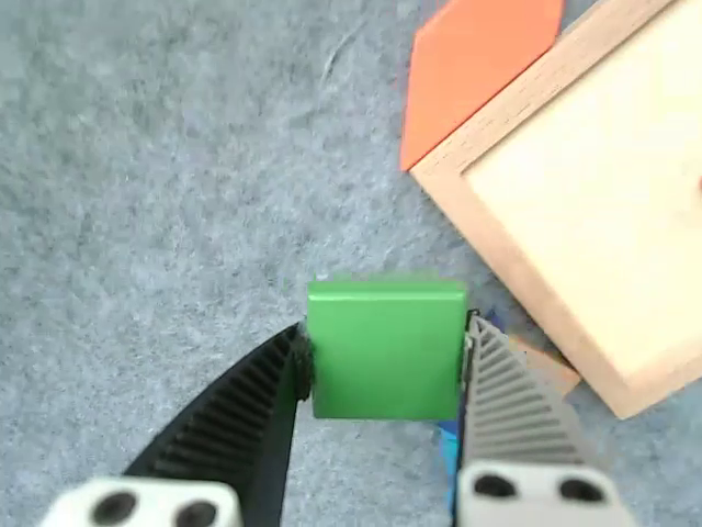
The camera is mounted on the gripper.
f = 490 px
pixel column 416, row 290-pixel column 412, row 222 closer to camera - Pixel column 416, row 290
